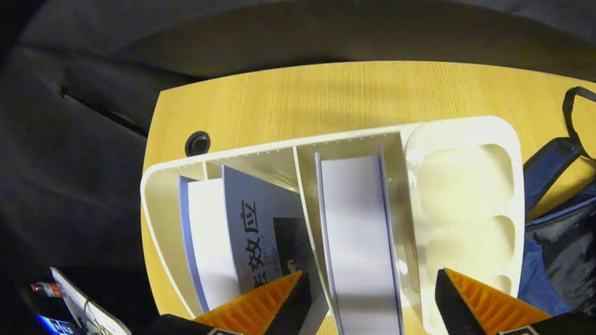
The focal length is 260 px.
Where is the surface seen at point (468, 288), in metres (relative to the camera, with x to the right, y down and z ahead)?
(0.082, 0.073, 0.095)

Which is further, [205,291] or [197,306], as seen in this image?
[197,306]

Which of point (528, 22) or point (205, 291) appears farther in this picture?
point (528, 22)

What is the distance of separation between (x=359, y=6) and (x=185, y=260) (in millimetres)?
387

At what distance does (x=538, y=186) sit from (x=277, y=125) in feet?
1.383

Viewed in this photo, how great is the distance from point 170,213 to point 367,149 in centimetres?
21.1

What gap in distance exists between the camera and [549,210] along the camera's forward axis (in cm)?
22.8

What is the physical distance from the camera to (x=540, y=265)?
0.217m

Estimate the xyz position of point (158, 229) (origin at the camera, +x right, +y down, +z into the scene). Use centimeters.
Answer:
(-14.4, 6.6, 22.2)

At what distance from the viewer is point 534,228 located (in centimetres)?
21.1

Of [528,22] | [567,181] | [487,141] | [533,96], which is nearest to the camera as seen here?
[487,141]

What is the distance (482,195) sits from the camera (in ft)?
0.525

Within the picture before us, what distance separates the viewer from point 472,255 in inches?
6.43

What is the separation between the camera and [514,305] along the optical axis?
67 millimetres

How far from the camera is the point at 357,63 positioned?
39.9 cm

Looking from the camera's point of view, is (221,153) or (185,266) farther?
(185,266)

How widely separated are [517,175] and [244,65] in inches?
17.44

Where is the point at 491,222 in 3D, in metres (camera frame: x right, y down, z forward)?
(0.155, 0.053, 0.160)

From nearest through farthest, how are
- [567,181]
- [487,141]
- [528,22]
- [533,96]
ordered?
[487,141]
[528,22]
[567,181]
[533,96]

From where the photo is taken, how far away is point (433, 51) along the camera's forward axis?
0.329 m

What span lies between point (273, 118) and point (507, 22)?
0.391m

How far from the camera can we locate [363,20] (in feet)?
0.912

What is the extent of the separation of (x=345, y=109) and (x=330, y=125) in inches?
1.48
